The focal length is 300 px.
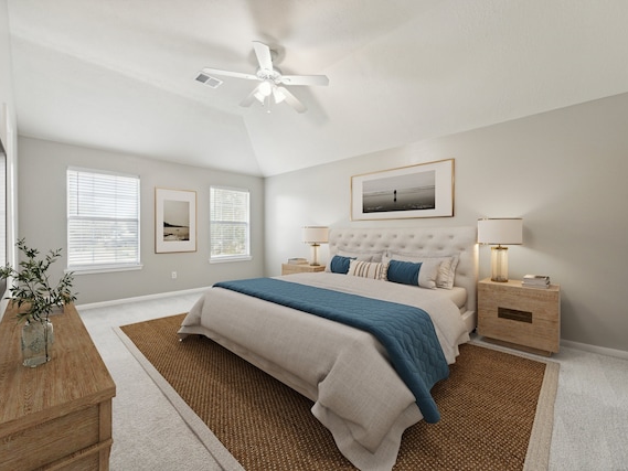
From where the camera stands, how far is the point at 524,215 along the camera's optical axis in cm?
326

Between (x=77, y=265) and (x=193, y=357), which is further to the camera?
(x=77, y=265)

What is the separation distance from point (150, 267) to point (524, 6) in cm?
573

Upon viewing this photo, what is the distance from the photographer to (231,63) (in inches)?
134

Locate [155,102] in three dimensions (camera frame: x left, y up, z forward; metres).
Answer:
(2.20, 1.85, 4.16)

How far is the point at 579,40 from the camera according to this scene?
8.21ft

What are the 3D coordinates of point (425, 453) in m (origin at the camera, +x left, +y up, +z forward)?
(-0.59, -1.16, 1.58)

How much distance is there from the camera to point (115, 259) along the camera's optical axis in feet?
15.7

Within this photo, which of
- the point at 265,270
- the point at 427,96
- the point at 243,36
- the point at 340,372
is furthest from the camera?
the point at 265,270

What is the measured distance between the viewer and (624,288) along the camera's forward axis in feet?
8.98

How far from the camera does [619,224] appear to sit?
108 inches

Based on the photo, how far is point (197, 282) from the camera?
567cm

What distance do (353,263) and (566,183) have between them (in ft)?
8.05

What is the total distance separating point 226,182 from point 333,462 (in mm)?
5357

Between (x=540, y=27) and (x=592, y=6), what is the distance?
0.32 metres

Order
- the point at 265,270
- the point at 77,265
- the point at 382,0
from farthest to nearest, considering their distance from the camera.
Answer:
1. the point at 265,270
2. the point at 77,265
3. the point at 382,0

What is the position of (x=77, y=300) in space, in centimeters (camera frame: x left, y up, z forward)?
(339, -94, 433)

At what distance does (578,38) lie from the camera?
8.18ft

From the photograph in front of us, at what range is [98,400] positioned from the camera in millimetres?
1071

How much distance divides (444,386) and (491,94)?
296 cm

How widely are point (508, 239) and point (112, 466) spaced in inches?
139

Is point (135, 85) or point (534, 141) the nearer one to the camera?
point (534, 141)

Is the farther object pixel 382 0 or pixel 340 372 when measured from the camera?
pixel 382 0
